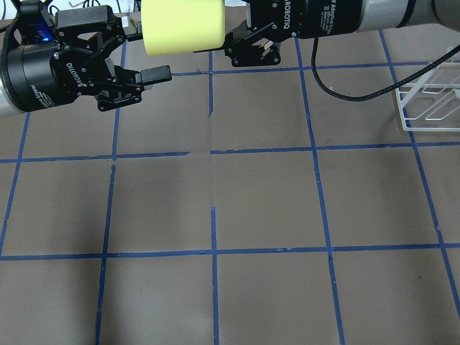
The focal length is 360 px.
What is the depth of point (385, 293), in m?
0.737
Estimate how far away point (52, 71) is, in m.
0.394
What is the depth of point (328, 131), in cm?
89.4
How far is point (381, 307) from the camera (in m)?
0.722
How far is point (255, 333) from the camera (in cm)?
71.5
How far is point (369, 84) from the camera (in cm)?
94.9
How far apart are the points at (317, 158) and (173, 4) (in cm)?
60.0
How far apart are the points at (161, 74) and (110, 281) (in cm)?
50.4
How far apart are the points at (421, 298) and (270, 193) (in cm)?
36.4
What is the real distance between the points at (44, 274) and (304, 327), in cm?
55.5
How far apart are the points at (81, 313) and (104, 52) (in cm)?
58.0
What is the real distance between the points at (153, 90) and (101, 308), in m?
0.546
